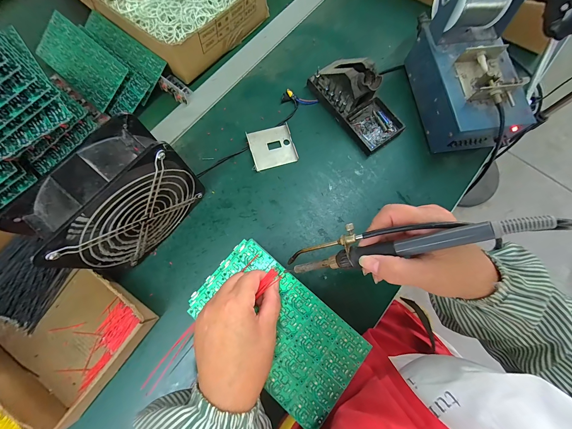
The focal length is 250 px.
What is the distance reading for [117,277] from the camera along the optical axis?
1.118 feet

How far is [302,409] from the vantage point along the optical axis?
0.247 metres

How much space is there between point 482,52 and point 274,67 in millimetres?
313

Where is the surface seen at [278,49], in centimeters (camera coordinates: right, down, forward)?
(-1.4, -29.8, 44.9)

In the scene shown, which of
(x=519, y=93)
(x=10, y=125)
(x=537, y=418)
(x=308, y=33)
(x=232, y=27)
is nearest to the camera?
(x=537, y=418)

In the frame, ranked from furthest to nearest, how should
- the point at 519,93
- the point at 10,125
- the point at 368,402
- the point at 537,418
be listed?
the point at 519,93 → the point at 10,125 → the point at 368,402 → the point at 537,418

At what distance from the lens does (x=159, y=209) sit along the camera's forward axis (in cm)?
29.6

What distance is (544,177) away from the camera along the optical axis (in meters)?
1.344

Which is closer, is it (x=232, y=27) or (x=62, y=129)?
(x=62, y=129)

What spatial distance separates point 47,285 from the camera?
1.081 feet

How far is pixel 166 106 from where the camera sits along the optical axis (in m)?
0.421

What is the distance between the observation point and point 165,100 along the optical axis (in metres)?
0.423

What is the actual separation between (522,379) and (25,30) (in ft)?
2.980

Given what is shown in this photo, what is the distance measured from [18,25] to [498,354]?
96.3cm

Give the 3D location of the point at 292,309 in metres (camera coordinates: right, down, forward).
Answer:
(0.007, 0.105, 0.273)

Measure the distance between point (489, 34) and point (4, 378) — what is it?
0.807m

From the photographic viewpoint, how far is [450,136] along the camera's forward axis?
361mm

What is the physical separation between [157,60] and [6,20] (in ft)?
1.233

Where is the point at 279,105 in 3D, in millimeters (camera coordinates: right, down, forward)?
(-11, -183, 416)

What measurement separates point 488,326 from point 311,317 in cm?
16.7

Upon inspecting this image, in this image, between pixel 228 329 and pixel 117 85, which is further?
pixel 117 85

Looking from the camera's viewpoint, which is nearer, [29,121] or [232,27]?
[29,121]

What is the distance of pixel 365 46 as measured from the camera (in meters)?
0.470
